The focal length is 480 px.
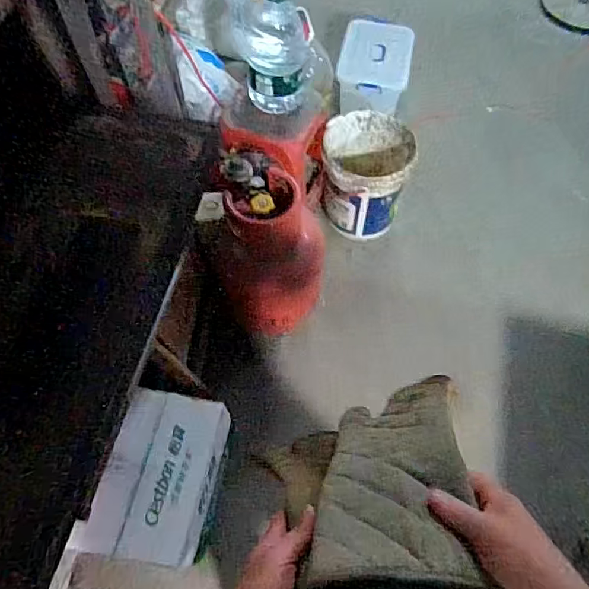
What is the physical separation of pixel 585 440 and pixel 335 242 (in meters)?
1.174

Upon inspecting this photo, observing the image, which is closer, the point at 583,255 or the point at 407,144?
the point at 407,144

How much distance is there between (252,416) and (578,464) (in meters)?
1.202

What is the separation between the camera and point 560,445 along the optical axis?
1.717 meters

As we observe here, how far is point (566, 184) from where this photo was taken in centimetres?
212.7

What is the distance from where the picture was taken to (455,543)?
16.08 inches

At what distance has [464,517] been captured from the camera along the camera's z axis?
421 mm

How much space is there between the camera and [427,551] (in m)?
0.402

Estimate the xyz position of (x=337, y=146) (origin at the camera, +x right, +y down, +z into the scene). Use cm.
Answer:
(16.4, -56.2, 180.4)

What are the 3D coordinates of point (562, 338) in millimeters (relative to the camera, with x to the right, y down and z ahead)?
(1026, 169, 1750)

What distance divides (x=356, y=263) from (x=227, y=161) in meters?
0.732

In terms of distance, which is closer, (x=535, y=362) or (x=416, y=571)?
(x=416, y=571)

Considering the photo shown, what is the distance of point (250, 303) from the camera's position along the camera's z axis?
1425 millimetres

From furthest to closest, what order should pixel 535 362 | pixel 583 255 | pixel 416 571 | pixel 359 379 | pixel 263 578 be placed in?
pixel 583 255, pixel 535 362, pixel 359 379, pixel 263 578, pixel 416 571

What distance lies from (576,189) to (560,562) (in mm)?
2150

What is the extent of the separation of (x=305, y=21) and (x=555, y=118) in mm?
1208

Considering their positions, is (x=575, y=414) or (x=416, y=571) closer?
(x=416, y=571)

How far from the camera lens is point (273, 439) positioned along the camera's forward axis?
1.505m

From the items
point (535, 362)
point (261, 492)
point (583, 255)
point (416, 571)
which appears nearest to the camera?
point (416, 571)

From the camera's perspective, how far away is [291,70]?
1.449 m

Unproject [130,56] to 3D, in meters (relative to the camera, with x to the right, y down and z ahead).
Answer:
(-0.349, -0.512, 1.060)

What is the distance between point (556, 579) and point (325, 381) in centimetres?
127.6

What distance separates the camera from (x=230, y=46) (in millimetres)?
2197
